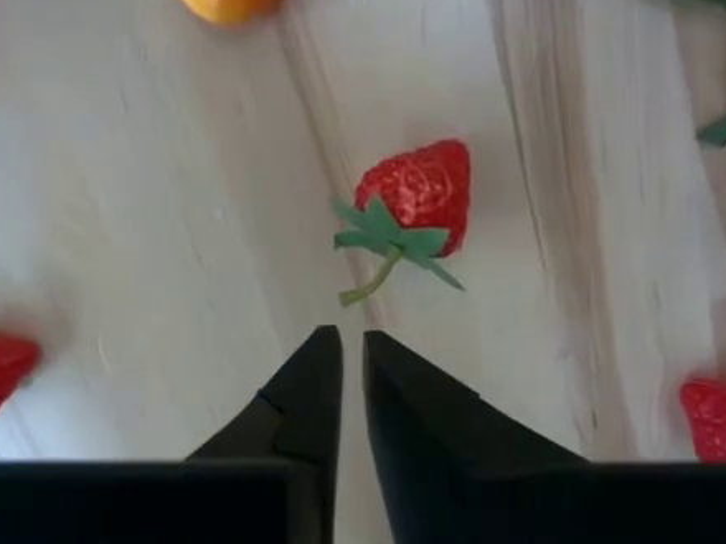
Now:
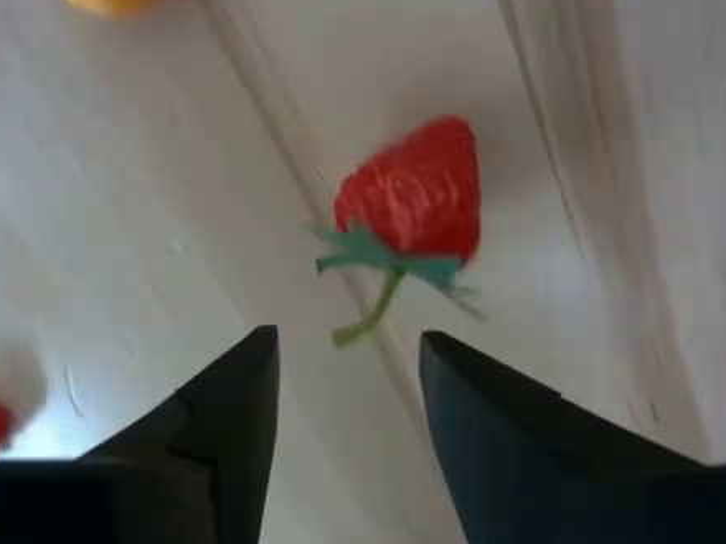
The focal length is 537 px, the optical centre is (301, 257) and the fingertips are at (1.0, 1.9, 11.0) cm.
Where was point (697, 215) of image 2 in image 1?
[636, 250]
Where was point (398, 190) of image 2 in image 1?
[408, 179]
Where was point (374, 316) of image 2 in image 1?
[371, 286]
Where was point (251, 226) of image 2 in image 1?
[282, 203]
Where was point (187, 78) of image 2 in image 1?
[256, 81]
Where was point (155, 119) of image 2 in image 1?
[225, 110]
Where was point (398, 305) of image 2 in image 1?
[391, 281]
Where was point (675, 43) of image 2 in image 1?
[625, 111]
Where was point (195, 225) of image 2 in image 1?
[237, 198]
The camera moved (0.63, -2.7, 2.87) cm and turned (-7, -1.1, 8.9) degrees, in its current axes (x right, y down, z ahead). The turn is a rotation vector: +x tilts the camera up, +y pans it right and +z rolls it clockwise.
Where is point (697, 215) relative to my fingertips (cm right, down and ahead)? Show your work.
Same point in image 1: (636, 250)
Lens distortion: small
Corrected for the turn = (636, 250) rotated by (7, 1.1, -8.9) degrees = (645, 129)
Parallax in y = 129 - 215 = -86 px
Pixels from centre = 129 - 257 = -128 px
Depth = (focal length * move down - pixels from centre * move ahead) / parallax = (537 * (-2.7) - (-128) * 2.87) / (-86) = (-1449.9 - (-367.36)) / (-86) = -1082.54 / (-86) = 12.6 cm
Right of the camera = (x - centre x) * depth / focal length = (697 - 301) * 12.6 / 537 = 9.3 cm
Down from the camera = (y - centre y) * depth / focal length = (215 - 257) * 12.6 / 537 = -1.0 cm
From the fingertips = (right, down, depth) - fingertips = (9.3, -1.0, 12.6) - (1.0, 1.9, 11.0) = (8.3, -2.9, 1.6) cm
Between the fingers? no
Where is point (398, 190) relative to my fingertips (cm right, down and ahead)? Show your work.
Same point in image 1: (408, 179)
Lens distortion: small
Corrected for the turn = (408, 179) rotated by (7, 1.1, -8.9) degrees = (403, 93)
Parallax in y = 93 - 190 = -97 px
Pixels from centre = 93 - 257 = -164 px
Depth = (focal length * move down - pixels from centre * move ahead) / parallax = (537 * (-2.7) - (-164) * 2.87) / (-97) = (-1449.9 - (-470.68)) / (-97) = -979.22 / (-97) = 10.1 cm
Right of the camera = (x - centre x) * depth / focal length = (398 - 301) * 10.1 / 537 = 1.8 cm
Down from the camera = (y - centre y) * depth / focal length = (190 - 257) * 10.1 / 537 = -1.3 cm
From the fingertips = (right, down, depth) - fingertips = (1.8, -1.3, 10.1) - (1.0, 1.9, 11.0) = (0.8, -3.2, -0.9) cm
Between the fingers? no
